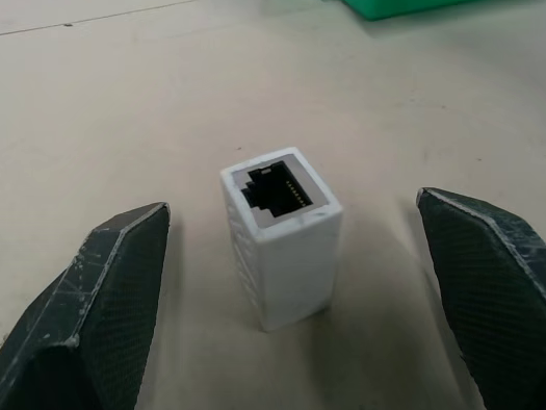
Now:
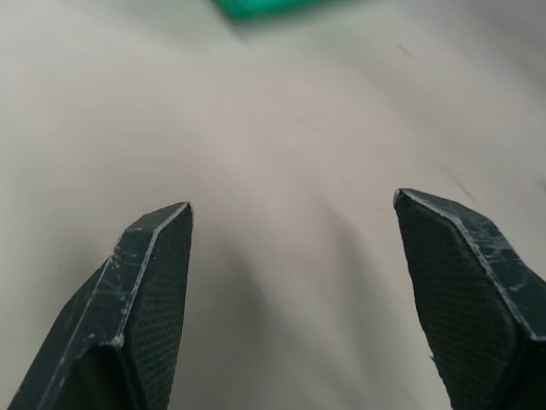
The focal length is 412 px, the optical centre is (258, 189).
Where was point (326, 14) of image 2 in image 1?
[468, 15]
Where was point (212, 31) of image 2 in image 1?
[342, 30]
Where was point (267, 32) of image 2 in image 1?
[400, 31]
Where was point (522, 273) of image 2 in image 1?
on the gripper
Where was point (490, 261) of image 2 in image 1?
on the gripper
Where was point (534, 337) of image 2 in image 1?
on the gripper
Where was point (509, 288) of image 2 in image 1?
on the gripper
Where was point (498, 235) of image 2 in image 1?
on the gripper
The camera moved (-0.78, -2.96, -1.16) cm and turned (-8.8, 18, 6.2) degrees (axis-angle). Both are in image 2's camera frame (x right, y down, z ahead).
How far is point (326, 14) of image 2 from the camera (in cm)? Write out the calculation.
Same point in image 1: (468, 15)
Lens distortion: small
With the camera's turn undone = (468, 15) rotated by (8.8, -18, -6.2) degrees = (311, -59)
Parallax in y = -59 − 14 = -73 px
Pixels from centre = -59 − 189 = -248 px
Depth = (focal length × move down − pixels from centre × move ahead) ÷ parallax = (412 × (-2.96) − (-248) × (-1.16)) ÷ (-73) = (-1219.52 − 287.68) ÷ (-73) = -1507.2 ÷ (-73) = 20.6 cm
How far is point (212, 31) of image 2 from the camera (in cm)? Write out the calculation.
Same point in image 1: (342, 30)
Lens distortion: small
With the camera's turn undone = (342, 30) rotated by (8.8, -18, -6.2) degrees = (190, -48)
Parallax in y = -48 − 31 = -79 px
Pixels from centre = -48 − 189 = -237 px
Depth = (focal length × move down − pixels from centre × move ahead) ÷ parallax = (412 × (-2.96) − (-237) × (-1.16)) ÷ (-79) = (-1219.52 − 274.92) ÷ (-79) = -1494.44 ÷ (-79) = 18.9 cm
